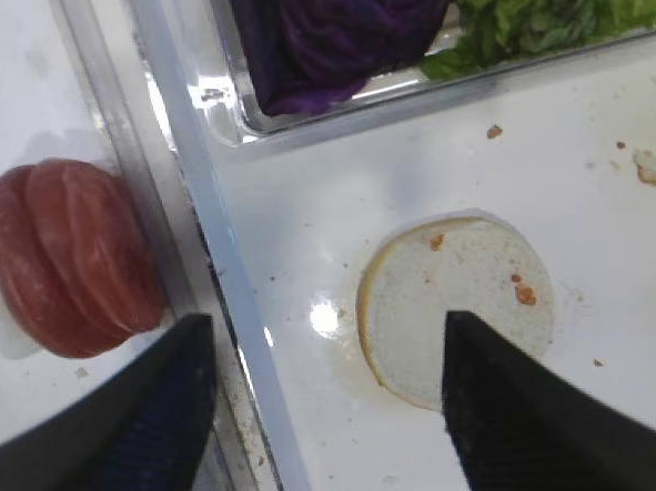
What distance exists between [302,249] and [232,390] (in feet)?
0.26

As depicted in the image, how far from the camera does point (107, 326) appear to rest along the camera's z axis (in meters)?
0.21

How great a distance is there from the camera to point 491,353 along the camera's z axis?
0.316ft

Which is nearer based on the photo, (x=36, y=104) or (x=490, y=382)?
(x=490, y=382)

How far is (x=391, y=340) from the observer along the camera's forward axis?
0.868 ft

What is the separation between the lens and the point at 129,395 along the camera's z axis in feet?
0.27

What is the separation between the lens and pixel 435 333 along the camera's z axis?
0.27 m

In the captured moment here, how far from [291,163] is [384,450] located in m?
0.15

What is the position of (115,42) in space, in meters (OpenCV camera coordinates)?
(-0.092, -0.089, 0.236)

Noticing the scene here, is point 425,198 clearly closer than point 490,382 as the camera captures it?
No

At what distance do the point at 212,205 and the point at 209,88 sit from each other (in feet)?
0.17

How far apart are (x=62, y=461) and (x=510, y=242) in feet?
0.75

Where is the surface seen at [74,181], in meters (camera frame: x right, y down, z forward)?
(-0.093, -0.024, 0.200)

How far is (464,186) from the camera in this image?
0.25 meters

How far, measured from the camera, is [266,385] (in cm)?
26.6

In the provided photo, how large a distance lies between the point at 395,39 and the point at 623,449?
0.571 feet

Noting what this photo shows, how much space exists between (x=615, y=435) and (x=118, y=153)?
8.93 inches

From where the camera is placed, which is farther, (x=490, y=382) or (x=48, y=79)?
(x=48, y=79)

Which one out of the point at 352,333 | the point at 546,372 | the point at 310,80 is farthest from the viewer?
the point at 352,333

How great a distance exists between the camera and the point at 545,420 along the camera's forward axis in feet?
0.25

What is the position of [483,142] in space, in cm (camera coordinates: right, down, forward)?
(7.1, -4.7, 24.9)

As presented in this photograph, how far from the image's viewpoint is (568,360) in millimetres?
272

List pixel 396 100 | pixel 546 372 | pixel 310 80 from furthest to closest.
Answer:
1. pixel 396 100
2. pixel 310 80
3. pixel 546 372
